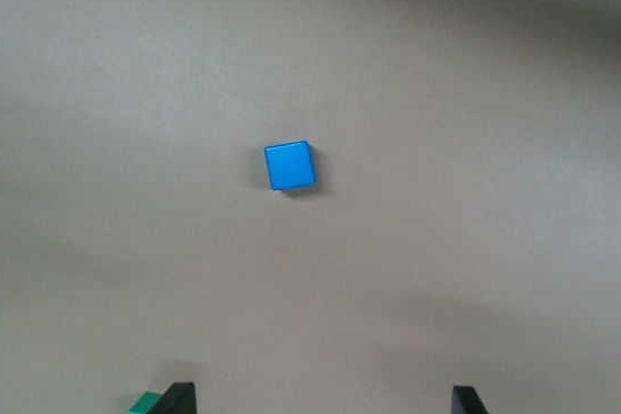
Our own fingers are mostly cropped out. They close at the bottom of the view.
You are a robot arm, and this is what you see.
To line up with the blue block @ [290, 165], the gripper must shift left.
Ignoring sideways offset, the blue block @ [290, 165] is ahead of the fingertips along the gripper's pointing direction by 14 inches.
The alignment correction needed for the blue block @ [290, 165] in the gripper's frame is 2 inches left and 4 inches up.
